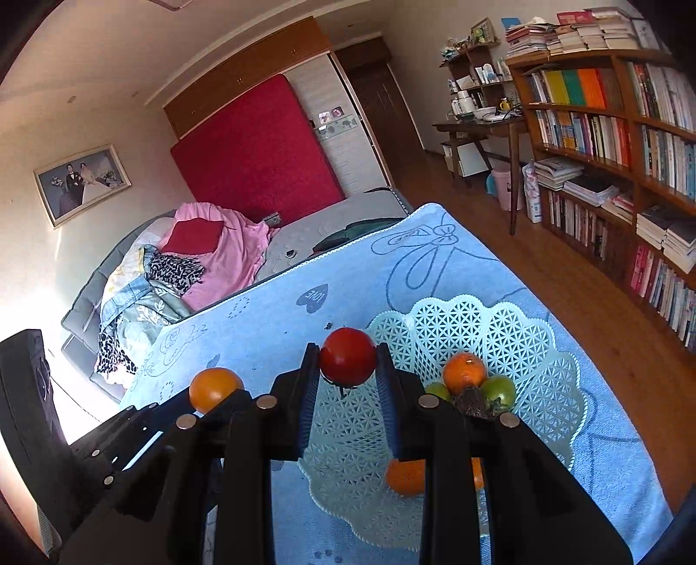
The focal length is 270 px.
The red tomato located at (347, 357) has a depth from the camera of 0.4 feet.
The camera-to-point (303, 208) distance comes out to 10.0 feet.
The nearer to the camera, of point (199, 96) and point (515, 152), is point (515, 152).
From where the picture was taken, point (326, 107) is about 9.1 feet away.
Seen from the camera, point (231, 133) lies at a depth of 8.7 feet.
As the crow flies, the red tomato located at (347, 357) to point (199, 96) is 13.4 feet.
